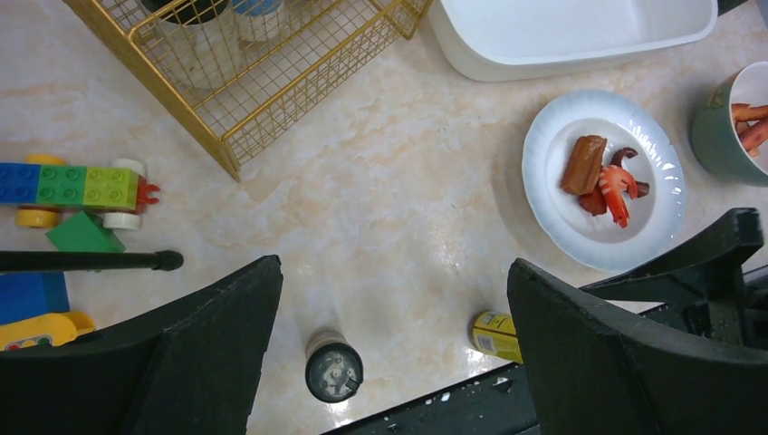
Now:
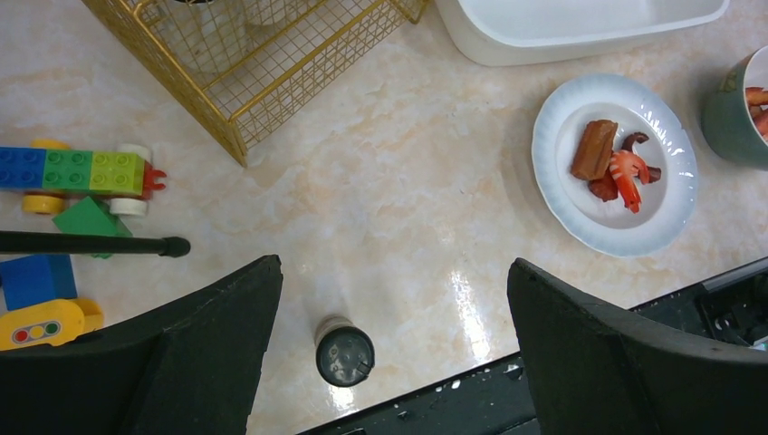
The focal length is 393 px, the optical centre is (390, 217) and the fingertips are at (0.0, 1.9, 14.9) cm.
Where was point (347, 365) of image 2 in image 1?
[335, 381]
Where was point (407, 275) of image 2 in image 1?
[398, 288]
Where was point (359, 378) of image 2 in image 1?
[347, 394]
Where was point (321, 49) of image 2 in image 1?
[315, 66]
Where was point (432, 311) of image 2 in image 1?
[423, 324]
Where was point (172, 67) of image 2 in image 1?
[164, 86]
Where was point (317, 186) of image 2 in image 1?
[309, 199]
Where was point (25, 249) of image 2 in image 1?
[20, 268]
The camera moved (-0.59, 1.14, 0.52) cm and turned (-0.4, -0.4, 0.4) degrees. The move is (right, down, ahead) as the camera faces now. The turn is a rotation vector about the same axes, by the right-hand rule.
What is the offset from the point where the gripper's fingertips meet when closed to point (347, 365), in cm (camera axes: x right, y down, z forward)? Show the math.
In image 1: (335, 381)
Lens distortion: small
Corrected for the turn = (335, 381) rotated by (0.4, 0.4, -0.4) degrees = (339, 378)
Shift in y = 378 − 365 = 13 px
Pixels from centre = 378 − 217 = 161 px
Depth = (focal length × move down − pixels from centre × move ahead) / shift = (393 × 1.14 − 161 × 0.52) / 13 = (448.02 − 83.72) / 13 = 364.3 / 13 = 28.0 cm
Right of the camera = (x − centre x) × depth / focal length = (347 − 390) × 28.0 / 393 = -3.1 cm
Down from the camera = (y − centre y) × depth / focal length = (365 − 217) × 28.0 / 393 = 10.5 cm
From the fingertips = (right, down, depth) − fingertips = (-3.1, 10.5, 28.0) − (0.0, 1.9, 14.9) = (-3.1, 8.6, 13.1) cm
Is that point where the fingertips would close? no
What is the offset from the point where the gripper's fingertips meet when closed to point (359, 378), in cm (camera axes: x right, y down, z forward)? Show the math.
In image 1: (347, 394)
Lens distortion: small
Corrected for the turn = (347, 394) rotated by (0.4, 0.4, -0.4) degrees = (351, 391)
Shift in y = 391 − 378 = 13 px
Pixels from centre = 391 − 217 = 174 px
Depth = (focal length × move down − pixels from centre × move ahead) / shift = (393 × 1.14 − 174 × 0.52) / 13 = (448.02 − 90.48) / 13 = 357.54 / 13 = 27.5 cm
Right of the camera = (x − centre x) × depth / focal length = (359 − 390) × 27.5 / 393 = -2.2 cm
Down from the camera = (y − centre y) × depth / focal length = (378 − 217) × 27.5 / 393 = 11.3 cm
From the fingertips = (right, down, depth) − fingertips = (-2.2, 11.3, 27.5) − (0.0, 1.9, 14.9) = (-2.2, 9.4, 12.6) cm
Is that point where the fingertips would close? no
